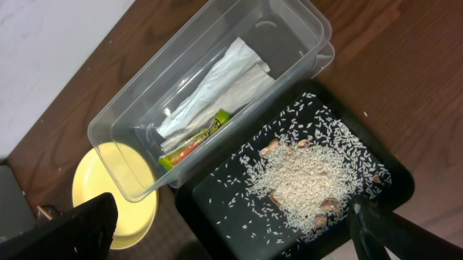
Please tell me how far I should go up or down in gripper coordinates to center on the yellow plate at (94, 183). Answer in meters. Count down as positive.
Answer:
0.208
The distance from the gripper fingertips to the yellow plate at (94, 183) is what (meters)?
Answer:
0.441
